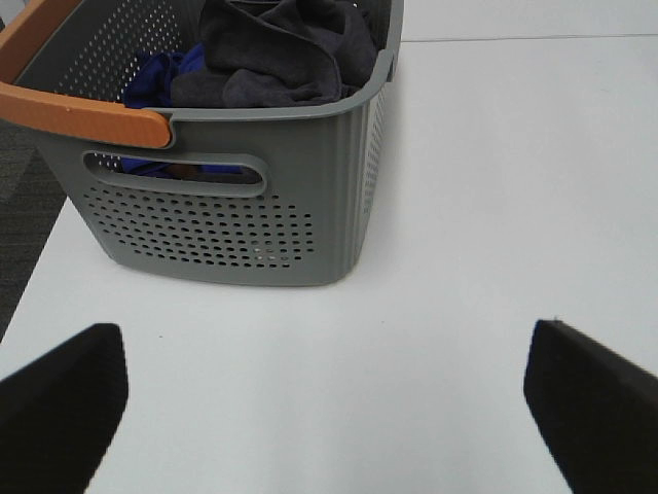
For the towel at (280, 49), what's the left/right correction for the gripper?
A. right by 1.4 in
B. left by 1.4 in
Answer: B. left by 1.4 in
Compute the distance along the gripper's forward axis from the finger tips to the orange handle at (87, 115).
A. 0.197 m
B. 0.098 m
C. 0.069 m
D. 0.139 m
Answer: A. 0.197 m
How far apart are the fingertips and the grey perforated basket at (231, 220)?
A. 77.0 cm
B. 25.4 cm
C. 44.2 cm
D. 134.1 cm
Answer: B. 25.4 cm
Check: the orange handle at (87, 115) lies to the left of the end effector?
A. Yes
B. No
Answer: A. Yes
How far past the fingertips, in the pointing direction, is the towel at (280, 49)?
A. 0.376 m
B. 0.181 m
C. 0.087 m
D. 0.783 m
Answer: A. 0.376 m
